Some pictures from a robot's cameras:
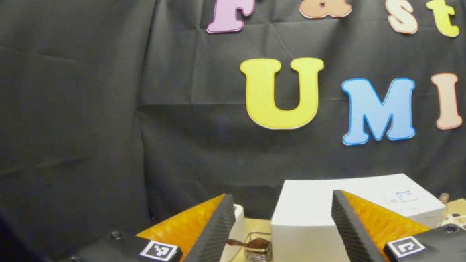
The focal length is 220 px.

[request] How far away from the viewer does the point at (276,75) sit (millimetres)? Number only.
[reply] 847
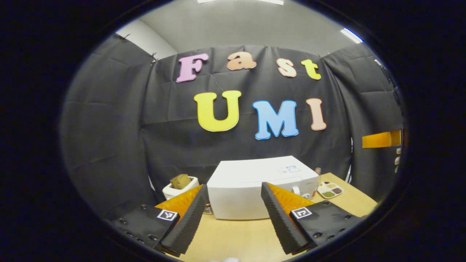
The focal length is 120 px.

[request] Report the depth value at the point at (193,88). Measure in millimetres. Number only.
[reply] 821
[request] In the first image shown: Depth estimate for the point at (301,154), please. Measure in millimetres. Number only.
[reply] 825
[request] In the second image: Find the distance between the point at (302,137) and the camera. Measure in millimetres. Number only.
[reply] 818
